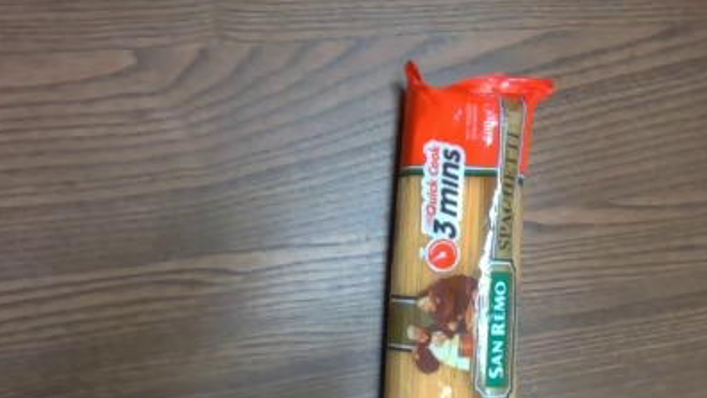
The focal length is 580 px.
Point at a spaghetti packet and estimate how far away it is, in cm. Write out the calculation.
Position in the image: (449, 384)
Endpoints: (388, 321), (514, 331)
Apparent span = √((514 − 388)² + (331 − 321)²) = 126 px
Real span ≈ 7.4 cm
Distance = focal length × real span / apparent span = 580 × 7.4 / 126 = 34.1 cm
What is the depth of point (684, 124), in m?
0.417
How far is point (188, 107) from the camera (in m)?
0.336
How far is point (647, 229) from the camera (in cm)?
41.0
